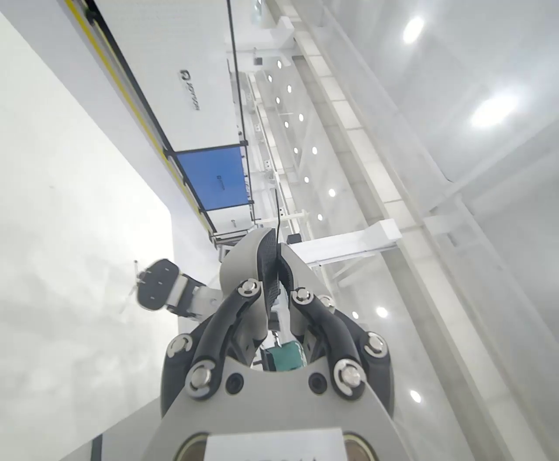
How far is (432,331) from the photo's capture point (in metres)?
2.49

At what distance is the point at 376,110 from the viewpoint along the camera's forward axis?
3098mm

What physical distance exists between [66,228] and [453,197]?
3042 mm

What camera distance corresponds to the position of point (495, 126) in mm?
1700

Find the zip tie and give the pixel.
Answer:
(279, 221)

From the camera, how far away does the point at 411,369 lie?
2861mm

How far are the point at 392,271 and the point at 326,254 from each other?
1174 mm

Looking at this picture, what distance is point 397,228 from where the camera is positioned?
2565mm

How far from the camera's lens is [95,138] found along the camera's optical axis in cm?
41.3

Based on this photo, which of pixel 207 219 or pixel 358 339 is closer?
pixel 358 339

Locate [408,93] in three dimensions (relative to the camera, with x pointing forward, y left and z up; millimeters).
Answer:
(2532, -1737, 1947)

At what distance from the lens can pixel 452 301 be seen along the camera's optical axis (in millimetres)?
2164

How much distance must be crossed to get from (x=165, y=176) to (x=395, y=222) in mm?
2943

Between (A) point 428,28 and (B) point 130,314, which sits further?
(A) point 428,28

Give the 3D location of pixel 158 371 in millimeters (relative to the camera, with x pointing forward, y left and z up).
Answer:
(485, 289, -321)

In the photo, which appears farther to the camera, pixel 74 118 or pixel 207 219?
pixel 207 219

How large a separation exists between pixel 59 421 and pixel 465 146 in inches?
122.04

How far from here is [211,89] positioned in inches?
72.68
